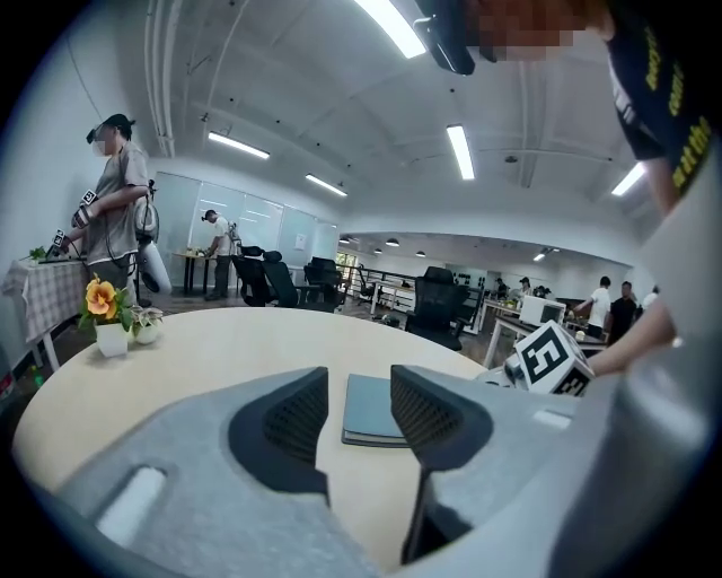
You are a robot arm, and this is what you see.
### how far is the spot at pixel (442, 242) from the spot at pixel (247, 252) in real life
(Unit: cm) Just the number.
526.7

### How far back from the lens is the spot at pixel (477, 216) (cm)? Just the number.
316.4

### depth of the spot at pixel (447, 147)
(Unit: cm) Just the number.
257.6

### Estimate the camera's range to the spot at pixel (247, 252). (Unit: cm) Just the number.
178.4

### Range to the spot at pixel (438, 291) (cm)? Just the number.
181.1

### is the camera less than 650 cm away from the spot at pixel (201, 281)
Yes

